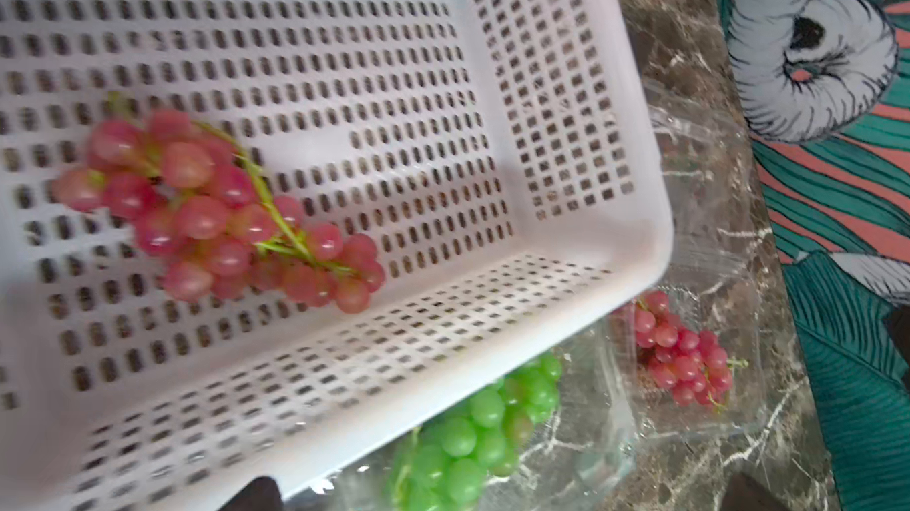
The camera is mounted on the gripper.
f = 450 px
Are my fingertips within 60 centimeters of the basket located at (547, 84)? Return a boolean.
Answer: True
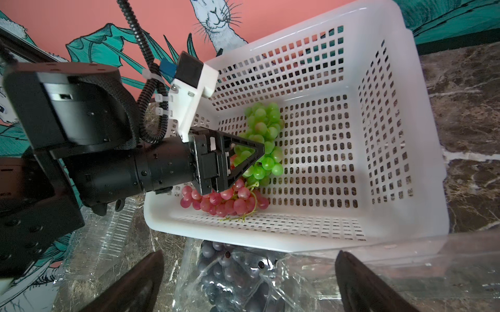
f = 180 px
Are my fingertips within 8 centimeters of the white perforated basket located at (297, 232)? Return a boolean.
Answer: False
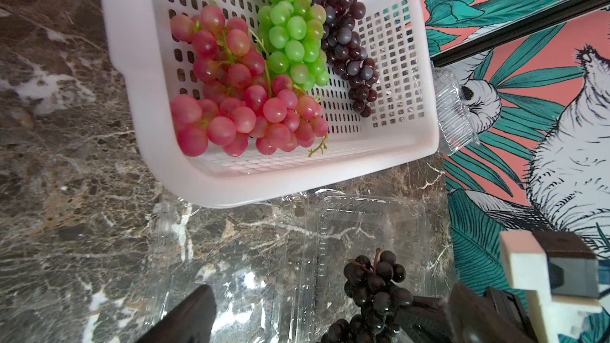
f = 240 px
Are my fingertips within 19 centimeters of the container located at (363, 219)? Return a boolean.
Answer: False
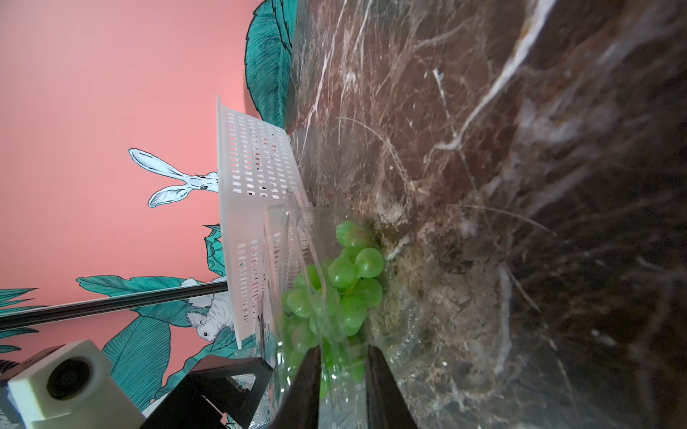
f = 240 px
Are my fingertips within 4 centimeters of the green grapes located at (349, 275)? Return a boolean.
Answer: False
